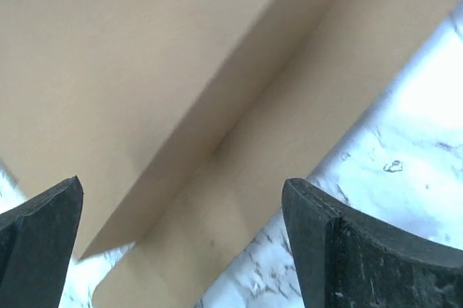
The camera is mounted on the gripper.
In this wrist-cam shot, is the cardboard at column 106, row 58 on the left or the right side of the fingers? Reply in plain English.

Left, I think.

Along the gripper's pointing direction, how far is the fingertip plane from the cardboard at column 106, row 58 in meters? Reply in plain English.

0.075 m along the approach axis.

